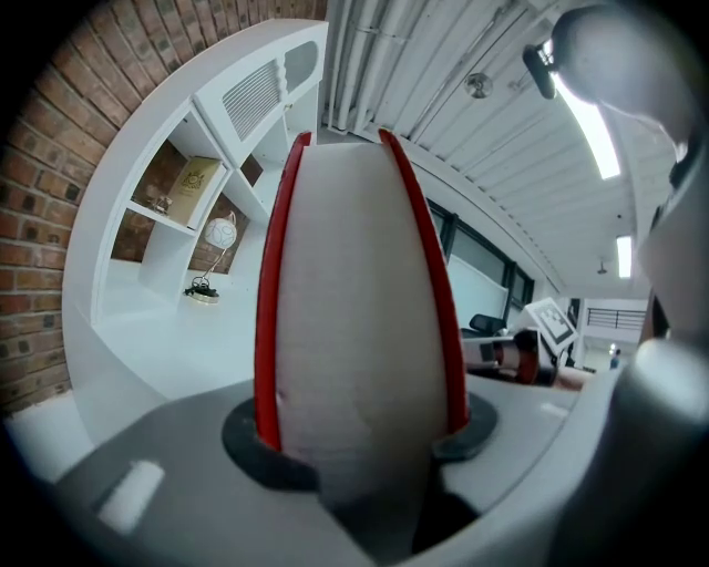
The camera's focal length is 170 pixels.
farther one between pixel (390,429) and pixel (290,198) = pixel (290,198)
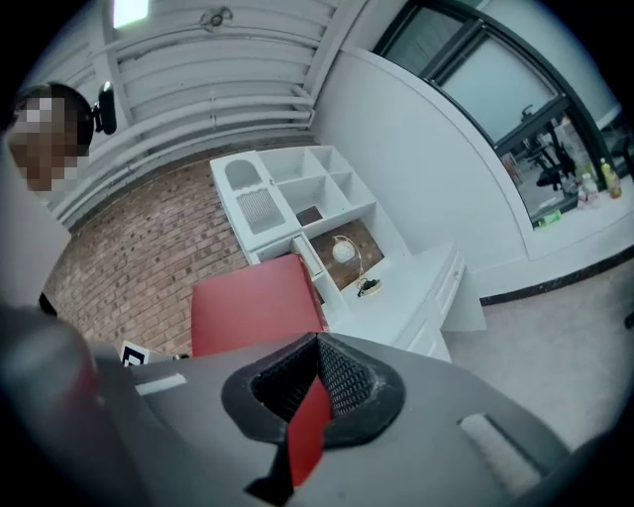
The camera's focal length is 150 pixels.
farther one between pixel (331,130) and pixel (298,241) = pixel (331,130)
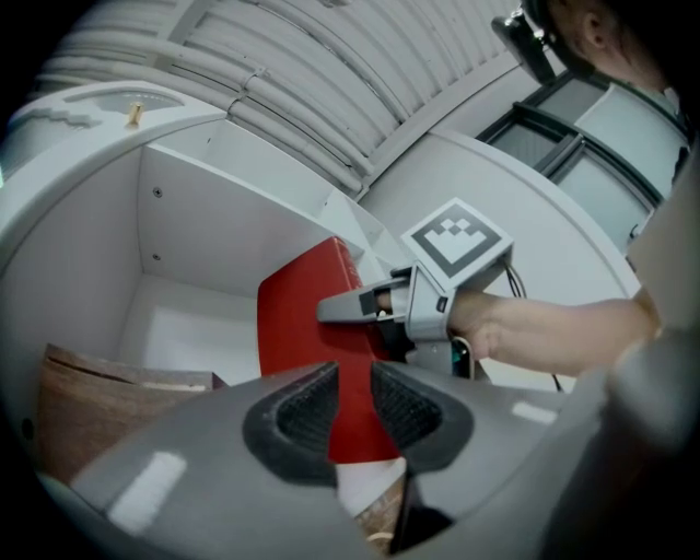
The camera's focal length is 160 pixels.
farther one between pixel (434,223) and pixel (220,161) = pixel (220,161)
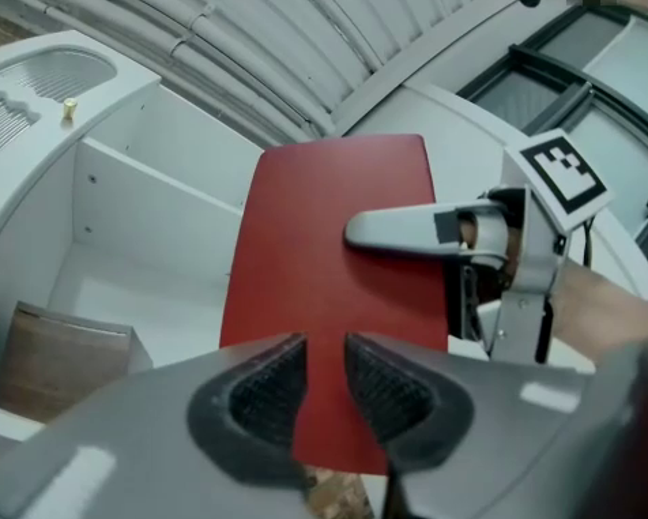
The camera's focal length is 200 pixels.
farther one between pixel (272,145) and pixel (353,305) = pixel (272,145)
